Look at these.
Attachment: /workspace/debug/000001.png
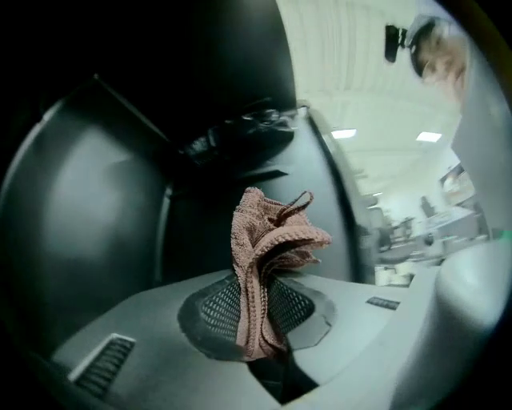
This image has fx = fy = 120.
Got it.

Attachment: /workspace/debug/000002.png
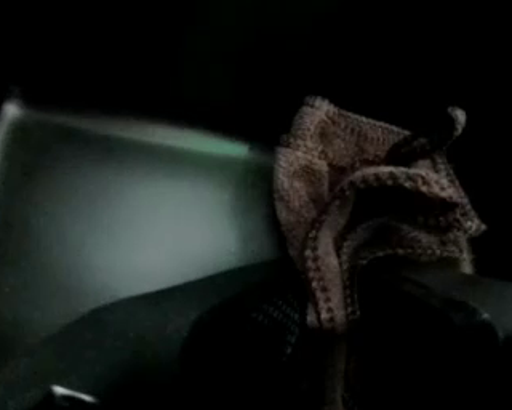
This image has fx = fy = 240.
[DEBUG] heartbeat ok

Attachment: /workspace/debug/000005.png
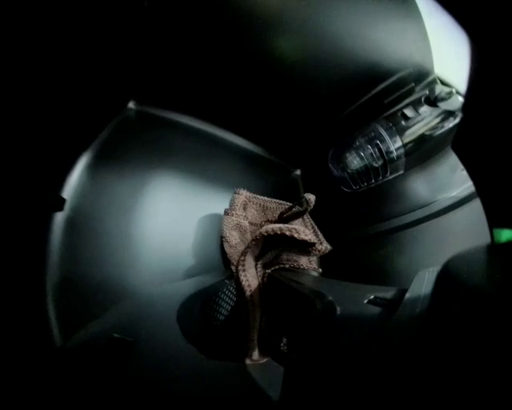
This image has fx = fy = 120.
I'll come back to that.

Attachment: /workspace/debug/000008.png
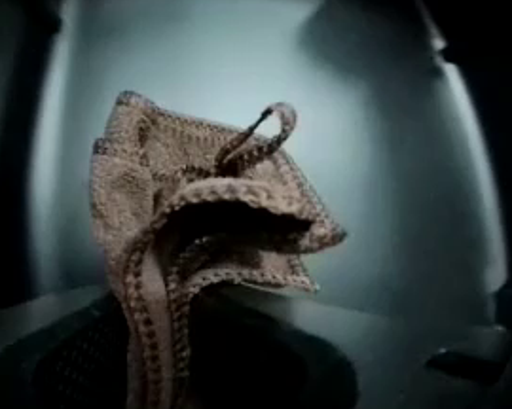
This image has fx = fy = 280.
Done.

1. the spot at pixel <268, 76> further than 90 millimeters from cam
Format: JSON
{"result": true}
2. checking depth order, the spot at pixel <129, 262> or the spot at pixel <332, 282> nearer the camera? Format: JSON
{"result": "spot at pixel <129, 262>"}
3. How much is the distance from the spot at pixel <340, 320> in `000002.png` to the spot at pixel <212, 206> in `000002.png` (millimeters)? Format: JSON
{"result_mm": 73}
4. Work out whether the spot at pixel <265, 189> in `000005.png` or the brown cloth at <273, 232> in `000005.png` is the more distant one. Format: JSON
{"result": "spot at pixel <265, 189> in `000005.png`"}
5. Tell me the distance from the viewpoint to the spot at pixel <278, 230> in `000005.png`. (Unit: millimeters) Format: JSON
{"result_mm": 89}
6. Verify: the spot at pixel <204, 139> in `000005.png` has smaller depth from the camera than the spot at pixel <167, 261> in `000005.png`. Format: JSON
{"result": false}
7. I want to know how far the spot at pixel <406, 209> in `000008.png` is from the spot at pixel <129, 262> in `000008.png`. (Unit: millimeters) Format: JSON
{"result_mm": 158}
